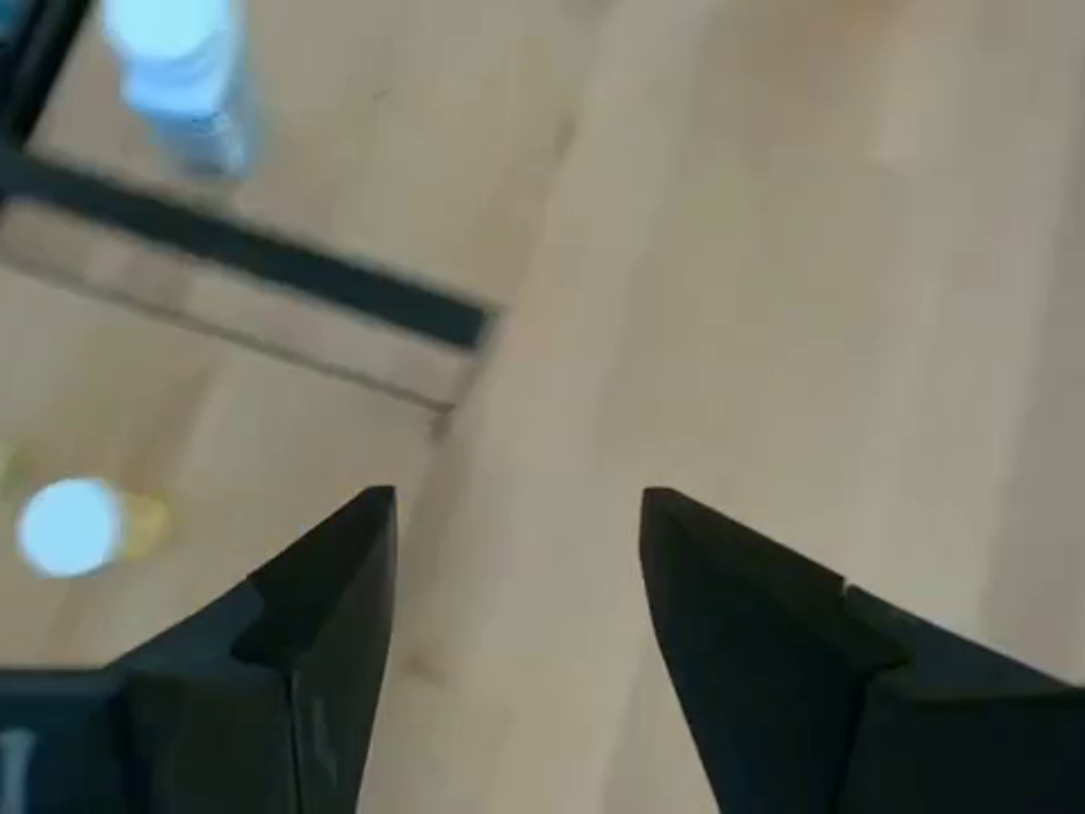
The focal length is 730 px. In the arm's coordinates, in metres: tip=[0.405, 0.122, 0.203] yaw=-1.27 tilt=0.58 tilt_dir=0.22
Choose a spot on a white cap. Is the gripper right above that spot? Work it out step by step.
White cap: at (71, 523)
Going straight down, the gripper lands at: (442, 548)
Offset right in the picture: about -0.107 m
Offset up in the picture: about 0.005 m
Picture right, in the arm's axes = (cos(yaw), sin(yaw)) = (cos(-1.27), sin(-1.27)) = (0.296, -0.955)
Picture up, in the arm's axes = (-sin(yaw), cos(yaw)) = (0.955, 0.296)
Move = offset right * picture right + offset up * picture up = -0.107 * (0.296, -0.955) + 0.005 * (0.955, 0.296) = (-0.027, 0.104) m
Target = tip + move = (0.405, 0.122) + (-0.027, 0.104) = (0.378, 0.226) m
Distance to move = sqrt((-0.027)^2 + 0.104^2) = 0.107 m
Lined up (within 0.02 m)? 0.107 >= 0.02, so no
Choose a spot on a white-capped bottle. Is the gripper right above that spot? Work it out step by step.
White-capped bottle: at (177, 37)
Going straight down, the gripper lands at: (442, 548)
Offset right in the picture: about -0.096 m
Offset up in the picture: about 0.170 m
Picture right, in the arm's axes = (cos(yaw), sin(yaw)) = (cos(-1.27), sin(-1.27)) = (0.296, -0.955)
Picture up, in the arm's axes = (-sin(yaw), cos(yaw)) = (0.955, 0.296)
Move = offset right * picture right + offset up * picture up = -0.096 * (0.296, -0.955) + 0.170 * (0.955, 0.296) = (0.134, 0.142) m
Target = tip + move = (0.405, 0.122) + (0.134, 0.142) = (0.539, 0.264) m
Distance to move = sqrt(0.134^2 + 0.142^2) = 0.195 m
Lined up (within 0.02 m)? 0.195 >= 0.02, so no
